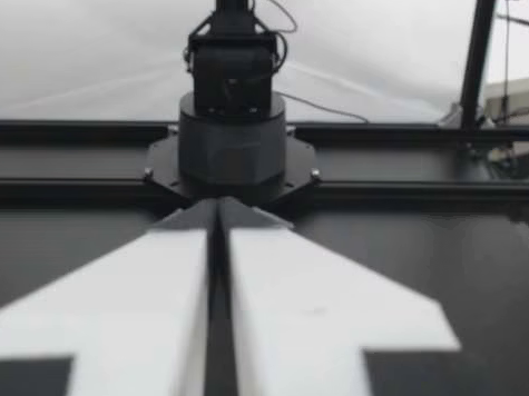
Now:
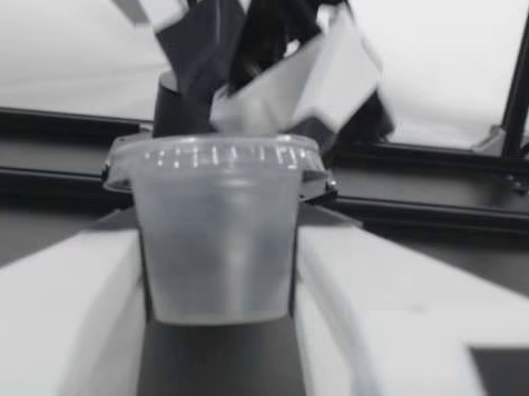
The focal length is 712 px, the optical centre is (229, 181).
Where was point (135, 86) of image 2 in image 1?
[161, 82]
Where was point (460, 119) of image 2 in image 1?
[433, 92]
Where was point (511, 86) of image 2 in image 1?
[465, 71]
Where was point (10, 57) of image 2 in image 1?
[58, 71]
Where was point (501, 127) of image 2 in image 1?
[459, 104]
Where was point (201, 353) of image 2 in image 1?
[220, 314]
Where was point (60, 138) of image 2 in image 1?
[107, 143]
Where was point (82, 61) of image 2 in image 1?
[116, 67]
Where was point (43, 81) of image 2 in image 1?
[86, 87]
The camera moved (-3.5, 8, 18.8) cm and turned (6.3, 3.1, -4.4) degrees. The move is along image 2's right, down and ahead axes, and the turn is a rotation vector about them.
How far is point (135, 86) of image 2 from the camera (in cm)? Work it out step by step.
In image 1: (161, 82)
Lens distortion: small
Corrected for the turn = (161, 82) rotated by (-6.3, -3.1, 4.4) degrees = (128, 154)
Disparity in y = 154 - 86 = 68 px
Pixels from centre = 154 - 181 = -27 px
Depth = (focal length × move down - pixels from centre × move ahead) / disparity = (712 × 8 - (-27) × 18.8) / 68 = (5696 - (-507.6)) / 68 = 6203.6 / 68 = 91.2 cm
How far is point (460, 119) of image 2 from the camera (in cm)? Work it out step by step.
In image 1: (433, 92)
Lens distortion: small
Corrected for the turn = (433, 92) rotated by (-6.3, -3.1, 4.4) degrees = (394, 185)
Disparity in x = 394 - 460 = -66 px
Pixels from centre = 394 - 229 = 165 px
Depth = (focal length × move right - pixels from centre × move ahead) / disparity = (712 × (-3.5) - 165 × 18.8) / (-66) = (-2492 - 3102) / (-66) = -5594 / (-66) = 84.8 cm
